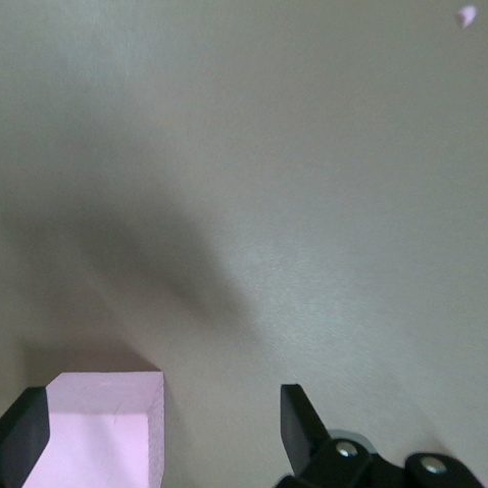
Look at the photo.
The pink block, left or right of the fingertips, and how much in inches? Format: JSON Count right as positive.

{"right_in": -1.1}

What forward advance puts the fingertips level with the pink block in inches? Format: JSON

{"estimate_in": 0.3}

